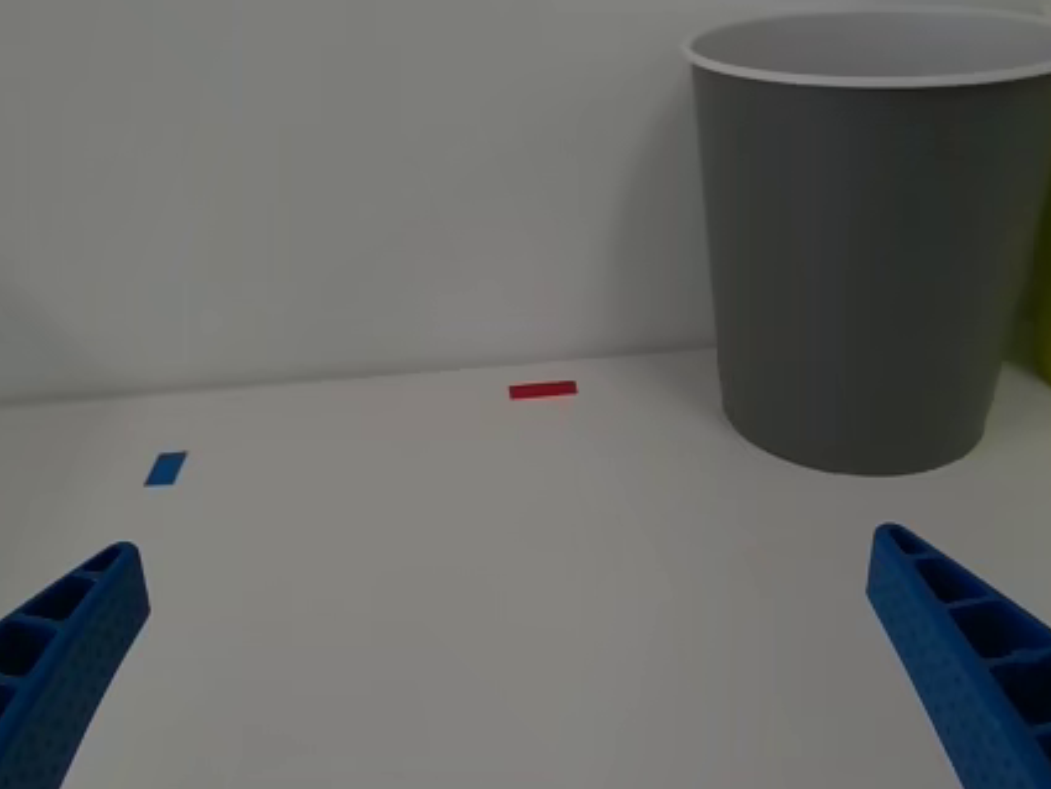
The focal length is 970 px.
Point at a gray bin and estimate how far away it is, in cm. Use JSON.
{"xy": [871, 228], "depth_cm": 47.6}
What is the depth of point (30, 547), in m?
0.545
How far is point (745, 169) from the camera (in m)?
0.504
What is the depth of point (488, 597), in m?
0.480
